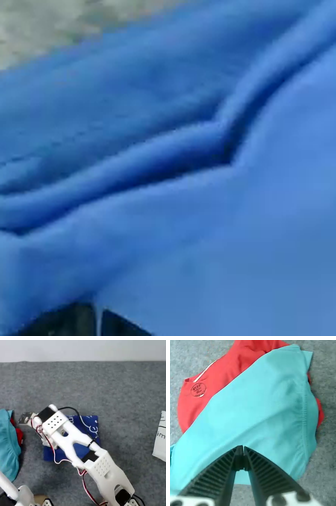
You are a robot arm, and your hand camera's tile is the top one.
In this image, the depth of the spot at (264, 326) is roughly 5.4 inches.
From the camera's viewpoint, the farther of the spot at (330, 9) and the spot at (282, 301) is the spot at (282, 301).
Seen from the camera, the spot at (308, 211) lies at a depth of 5.1 inches.
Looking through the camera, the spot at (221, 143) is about 4.6 inches away.
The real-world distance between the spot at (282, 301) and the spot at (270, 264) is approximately 0.4 inches.
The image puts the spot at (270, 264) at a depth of 5.2 inches.
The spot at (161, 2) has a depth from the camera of 4.9 inches.
